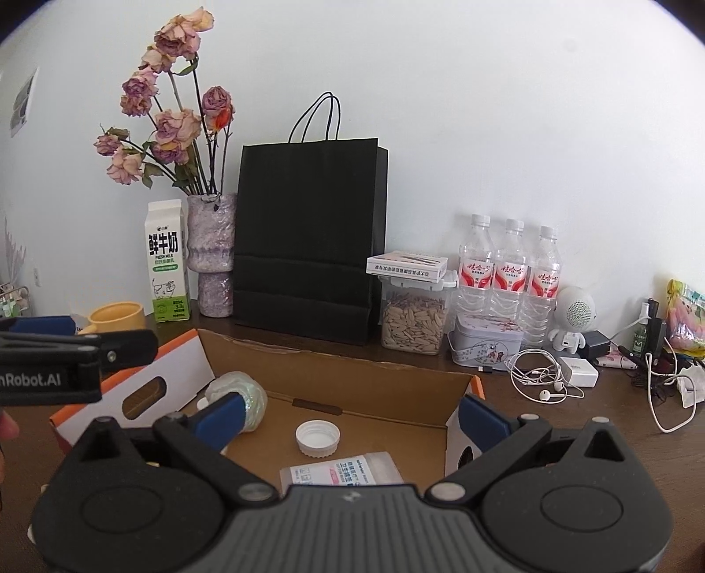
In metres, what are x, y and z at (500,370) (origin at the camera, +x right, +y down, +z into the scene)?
(0.227, 0.082, 0.469)

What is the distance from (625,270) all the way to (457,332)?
1.302 feet

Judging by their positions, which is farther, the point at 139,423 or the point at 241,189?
the point at 241,189

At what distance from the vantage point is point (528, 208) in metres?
0.51

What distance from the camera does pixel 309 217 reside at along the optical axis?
0.51 m

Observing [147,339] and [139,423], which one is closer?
[147,339]

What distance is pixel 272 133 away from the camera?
0.58 meters

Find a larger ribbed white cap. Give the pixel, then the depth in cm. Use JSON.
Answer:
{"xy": [316, 437], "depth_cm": 29.4}

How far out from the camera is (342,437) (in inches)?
12.60

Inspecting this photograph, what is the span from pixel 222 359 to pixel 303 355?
4.46 inches

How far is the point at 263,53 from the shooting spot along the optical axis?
0.52 meters

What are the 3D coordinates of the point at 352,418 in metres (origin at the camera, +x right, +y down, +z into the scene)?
(-0.002, 0.110, 0.350)

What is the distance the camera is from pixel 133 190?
710 mm

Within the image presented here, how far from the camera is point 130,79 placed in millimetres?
331

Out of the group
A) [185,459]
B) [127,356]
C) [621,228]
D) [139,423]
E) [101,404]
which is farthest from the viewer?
[621,228]

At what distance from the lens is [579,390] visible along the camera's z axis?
408 mm

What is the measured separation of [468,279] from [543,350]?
182 mm

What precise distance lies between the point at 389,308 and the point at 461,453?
0.944 ft
